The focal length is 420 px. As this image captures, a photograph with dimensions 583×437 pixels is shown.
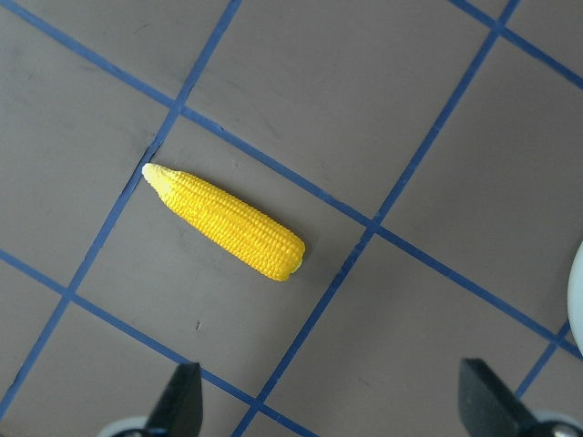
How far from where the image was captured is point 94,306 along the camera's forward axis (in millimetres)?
462

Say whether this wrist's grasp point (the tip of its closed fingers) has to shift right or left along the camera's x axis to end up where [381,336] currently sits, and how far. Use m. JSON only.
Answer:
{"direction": "right", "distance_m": 0.082}

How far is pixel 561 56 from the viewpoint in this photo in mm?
431

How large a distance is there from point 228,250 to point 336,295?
0.128 m

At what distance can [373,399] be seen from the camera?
470mm

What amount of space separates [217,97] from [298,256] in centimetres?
18.5

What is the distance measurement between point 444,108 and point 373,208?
127 millimetres

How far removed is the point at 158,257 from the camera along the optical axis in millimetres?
456

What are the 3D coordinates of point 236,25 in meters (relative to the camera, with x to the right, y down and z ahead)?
(-0.060, -0.197, 0.430)

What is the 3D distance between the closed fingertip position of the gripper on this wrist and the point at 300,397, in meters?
0.341

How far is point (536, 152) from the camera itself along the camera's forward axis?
0.441 meters

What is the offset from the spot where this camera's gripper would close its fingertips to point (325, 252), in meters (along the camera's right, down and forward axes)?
(0.021, -0.021, 0.294)

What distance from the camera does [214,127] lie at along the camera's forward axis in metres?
0.442

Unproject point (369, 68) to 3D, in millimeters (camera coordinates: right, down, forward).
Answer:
(76, -154, 434)

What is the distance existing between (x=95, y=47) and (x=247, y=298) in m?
0.306

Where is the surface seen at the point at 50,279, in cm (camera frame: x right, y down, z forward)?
(-26.7, 6.7, 45.9)

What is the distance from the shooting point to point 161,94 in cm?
43.8

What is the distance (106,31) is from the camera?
1.417ft

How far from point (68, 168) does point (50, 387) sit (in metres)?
0.247

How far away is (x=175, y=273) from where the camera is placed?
458 mm

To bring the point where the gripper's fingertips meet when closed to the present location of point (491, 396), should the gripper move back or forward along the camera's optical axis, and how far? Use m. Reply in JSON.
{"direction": "back", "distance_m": 0.040}

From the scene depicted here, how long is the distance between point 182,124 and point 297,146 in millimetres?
122
